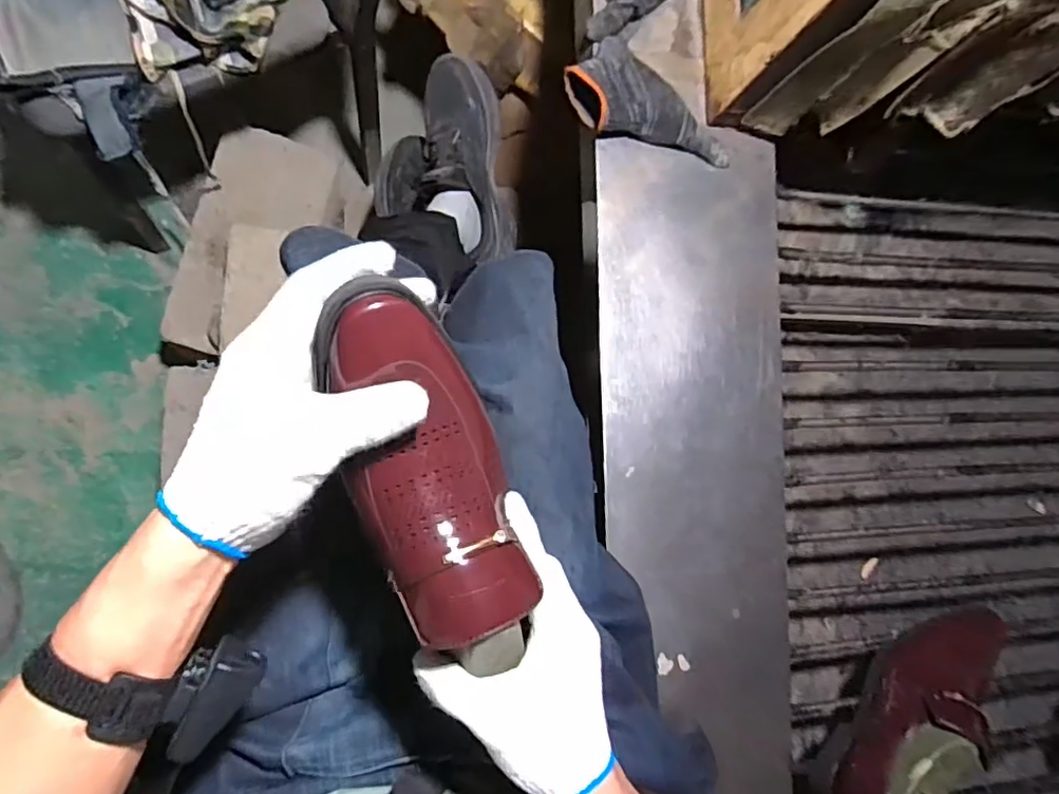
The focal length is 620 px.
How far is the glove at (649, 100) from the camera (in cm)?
64.3
